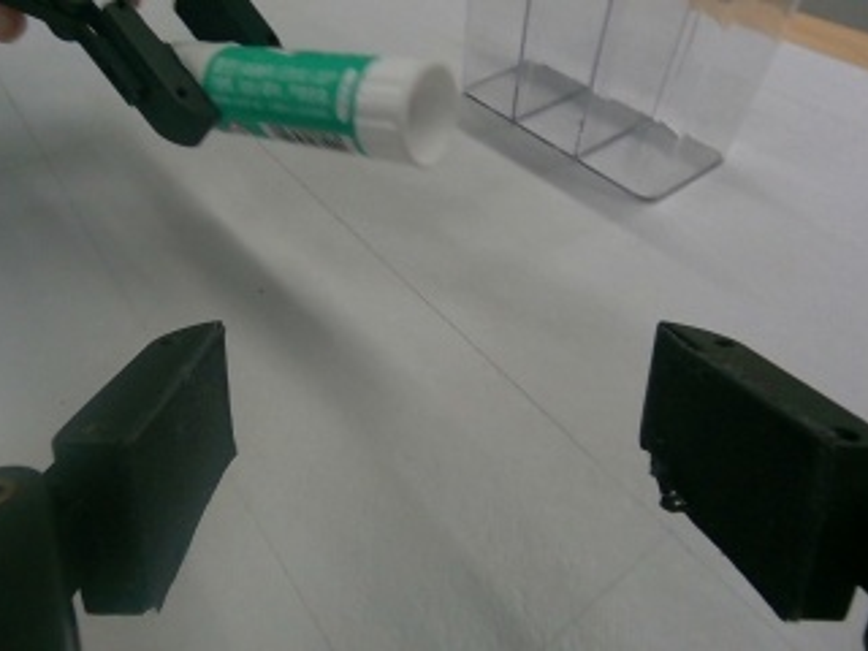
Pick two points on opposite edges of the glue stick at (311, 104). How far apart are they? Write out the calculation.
True size ≈ 2.3 cm
Endpoints: (307, 142), (318, 53)
Apparent size = √((318 − 307)² + (142 − 53)²) = 90 px
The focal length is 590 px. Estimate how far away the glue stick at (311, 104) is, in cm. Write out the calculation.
Depth = focal length × true size ÷ apparent size = 590 × 2.3 ÷ 90 = 15.1 cm
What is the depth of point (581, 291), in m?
0.23
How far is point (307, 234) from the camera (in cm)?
25.2
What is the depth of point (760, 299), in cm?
22.0
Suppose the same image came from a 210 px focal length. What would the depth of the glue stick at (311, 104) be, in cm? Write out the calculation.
Depth = focal length × true size ÷ apparent size = 210 × 2.3 ÷ 90 = 5.4 cm
